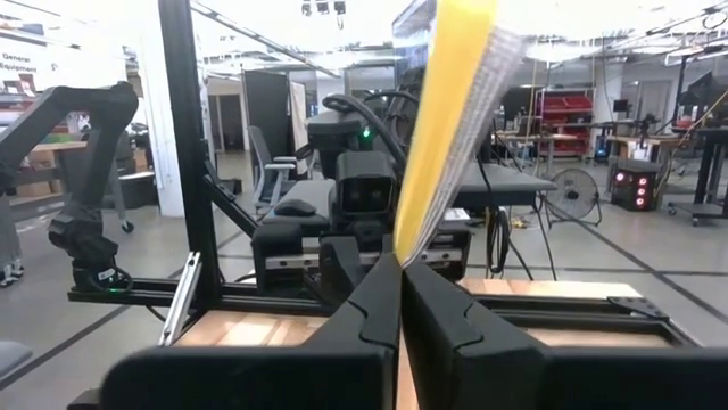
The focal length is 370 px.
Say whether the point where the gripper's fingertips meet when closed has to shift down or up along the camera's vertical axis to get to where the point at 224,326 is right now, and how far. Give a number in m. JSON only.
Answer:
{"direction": "down", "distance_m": 0.172}

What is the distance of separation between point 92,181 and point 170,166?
350.2cm

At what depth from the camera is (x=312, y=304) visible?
24.46 inches

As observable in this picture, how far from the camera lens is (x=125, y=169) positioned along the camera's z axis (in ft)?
13.821

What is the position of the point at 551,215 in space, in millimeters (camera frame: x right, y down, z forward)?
(1891, 92, 3744)

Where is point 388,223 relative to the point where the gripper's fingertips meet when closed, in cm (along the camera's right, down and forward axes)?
(1.0, -0.4, 21.8)

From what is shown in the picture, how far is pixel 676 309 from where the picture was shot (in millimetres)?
2152

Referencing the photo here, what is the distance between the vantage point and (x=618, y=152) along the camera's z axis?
4483 millimetres

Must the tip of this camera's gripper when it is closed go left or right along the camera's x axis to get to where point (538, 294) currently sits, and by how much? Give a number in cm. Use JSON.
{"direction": "right", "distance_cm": 29.3}

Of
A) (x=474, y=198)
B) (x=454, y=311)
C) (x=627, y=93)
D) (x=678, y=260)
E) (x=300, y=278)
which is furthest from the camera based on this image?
(x=627, y=93)

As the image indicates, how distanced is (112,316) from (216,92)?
9.823 ft

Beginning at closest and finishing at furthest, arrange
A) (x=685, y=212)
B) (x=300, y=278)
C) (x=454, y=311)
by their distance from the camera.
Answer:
(x=454, y=311)
(x=300, y=278)
(x=685, y=212)

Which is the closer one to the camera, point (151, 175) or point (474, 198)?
point (474, 198)

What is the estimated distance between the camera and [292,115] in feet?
12.398

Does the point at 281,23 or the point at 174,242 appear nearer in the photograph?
the point at 174,242

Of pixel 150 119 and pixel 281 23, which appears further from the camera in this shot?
pixel 281 23

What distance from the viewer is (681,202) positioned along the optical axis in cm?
399.1

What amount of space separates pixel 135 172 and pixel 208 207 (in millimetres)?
4432

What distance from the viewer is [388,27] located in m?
4.447

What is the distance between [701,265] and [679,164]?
2192 mm

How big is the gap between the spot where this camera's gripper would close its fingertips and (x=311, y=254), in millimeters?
220

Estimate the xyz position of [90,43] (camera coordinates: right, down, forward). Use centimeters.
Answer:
(-299.7, -177.6, 399.7)

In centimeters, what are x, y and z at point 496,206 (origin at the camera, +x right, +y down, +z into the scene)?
(34.2, 0.0, 96.2)

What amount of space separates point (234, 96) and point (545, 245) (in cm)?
374.1

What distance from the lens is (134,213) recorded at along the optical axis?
4.323 metres

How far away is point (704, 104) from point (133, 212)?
6196 mm

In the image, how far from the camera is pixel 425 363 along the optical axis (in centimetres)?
7.7
